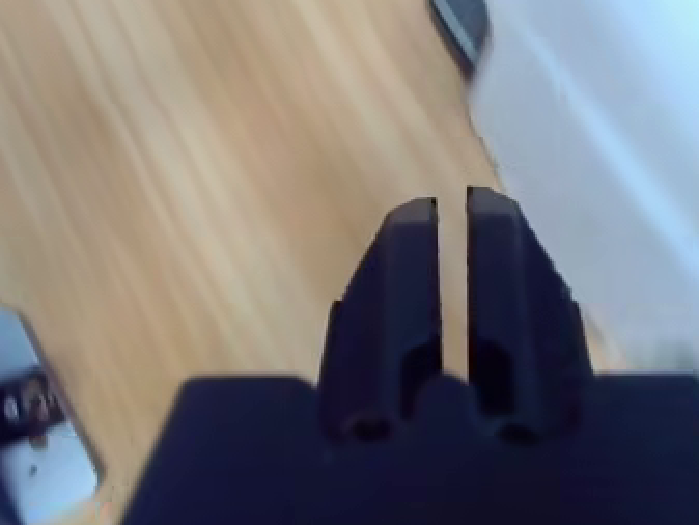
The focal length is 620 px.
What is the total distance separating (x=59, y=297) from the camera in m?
0.367

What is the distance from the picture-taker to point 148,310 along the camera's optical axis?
36.4cm

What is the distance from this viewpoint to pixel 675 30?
17.8 cm

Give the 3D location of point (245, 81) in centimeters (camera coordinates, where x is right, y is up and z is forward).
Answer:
(-6.2, 11.0, 38.3)

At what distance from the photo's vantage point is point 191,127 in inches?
14.95

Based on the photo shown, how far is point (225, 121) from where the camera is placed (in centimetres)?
38.0

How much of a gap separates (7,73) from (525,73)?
30.4 cm

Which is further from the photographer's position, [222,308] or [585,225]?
[222,308]

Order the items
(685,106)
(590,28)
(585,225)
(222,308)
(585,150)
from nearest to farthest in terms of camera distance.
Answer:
(685,106)
(590,28)
(585,150)
(585,225)
(222,308)

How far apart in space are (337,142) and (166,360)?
156 mm

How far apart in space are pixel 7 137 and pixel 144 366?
155 millimetres

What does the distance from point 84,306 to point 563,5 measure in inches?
11.54

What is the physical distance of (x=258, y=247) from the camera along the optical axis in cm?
36.7

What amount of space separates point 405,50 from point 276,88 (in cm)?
8.3

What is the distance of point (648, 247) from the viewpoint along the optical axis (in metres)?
0.241

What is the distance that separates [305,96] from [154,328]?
16.0 centimetres

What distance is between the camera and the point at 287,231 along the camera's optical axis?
36.7cm

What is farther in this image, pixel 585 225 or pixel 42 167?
pixel 42 167

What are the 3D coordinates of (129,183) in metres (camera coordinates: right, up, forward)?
(-0.125, 0.046, 0.376)

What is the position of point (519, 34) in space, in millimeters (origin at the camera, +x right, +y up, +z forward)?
(73, 99, 256)

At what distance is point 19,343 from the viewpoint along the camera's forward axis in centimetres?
35.5

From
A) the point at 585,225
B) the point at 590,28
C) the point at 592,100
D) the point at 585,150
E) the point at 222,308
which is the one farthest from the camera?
the point at 222,308
